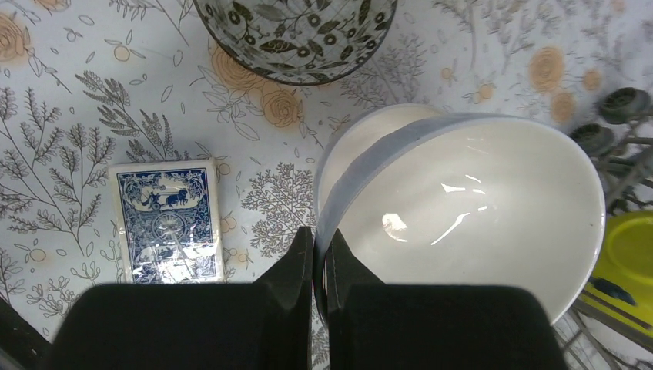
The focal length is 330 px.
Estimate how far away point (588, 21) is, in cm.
29.8
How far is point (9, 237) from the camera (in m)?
0.218
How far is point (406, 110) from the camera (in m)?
0.201
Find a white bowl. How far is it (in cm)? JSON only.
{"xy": [479, 212], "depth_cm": 16.8}
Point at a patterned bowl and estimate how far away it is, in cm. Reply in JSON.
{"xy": [300, 42], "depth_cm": 22.6}
